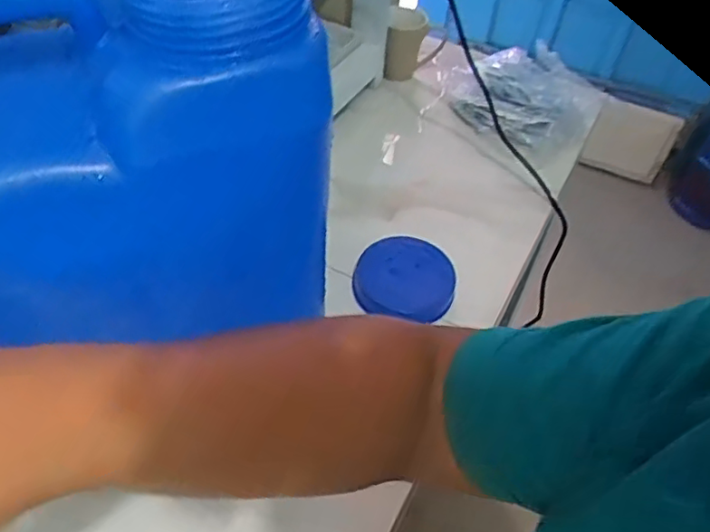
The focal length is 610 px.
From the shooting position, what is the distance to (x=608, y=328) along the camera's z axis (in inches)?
12.36

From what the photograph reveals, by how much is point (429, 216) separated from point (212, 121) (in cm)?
50.8

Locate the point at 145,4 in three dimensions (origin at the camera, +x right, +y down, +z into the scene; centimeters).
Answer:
(-11.9, -14.9, 34.9)

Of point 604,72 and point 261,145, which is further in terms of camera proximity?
point 604,72

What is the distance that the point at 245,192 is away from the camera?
423mm

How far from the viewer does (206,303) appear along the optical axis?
0.459 m

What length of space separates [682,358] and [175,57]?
30.8 cm

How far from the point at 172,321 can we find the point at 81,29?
203 mm

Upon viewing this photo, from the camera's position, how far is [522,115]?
921 millimetres

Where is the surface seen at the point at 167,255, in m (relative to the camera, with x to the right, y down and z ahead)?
(-0.130, -0.007, 0.423)

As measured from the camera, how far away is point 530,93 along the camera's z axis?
0.919 metres

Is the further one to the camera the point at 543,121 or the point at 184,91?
the point at 543,121

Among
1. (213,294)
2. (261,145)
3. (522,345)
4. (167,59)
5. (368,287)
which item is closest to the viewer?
(522,345)

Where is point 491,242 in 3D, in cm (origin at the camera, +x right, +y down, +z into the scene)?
(19.2, -3.2, 86.2)

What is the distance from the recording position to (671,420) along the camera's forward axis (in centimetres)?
25.6

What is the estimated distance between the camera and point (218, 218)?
0.429m

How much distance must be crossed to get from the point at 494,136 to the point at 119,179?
72.1cm

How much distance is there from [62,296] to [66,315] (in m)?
0.015

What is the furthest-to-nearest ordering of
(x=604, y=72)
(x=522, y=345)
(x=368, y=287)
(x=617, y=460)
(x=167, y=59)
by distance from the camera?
(x=604, y=72)
(x=368, y=287)
(x=167, y=59)
(x=522, y=345)
(x=617, y=460)

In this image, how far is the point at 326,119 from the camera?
408 mm

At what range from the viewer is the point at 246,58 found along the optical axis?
1.148ft

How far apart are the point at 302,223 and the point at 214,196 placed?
0.075 metres
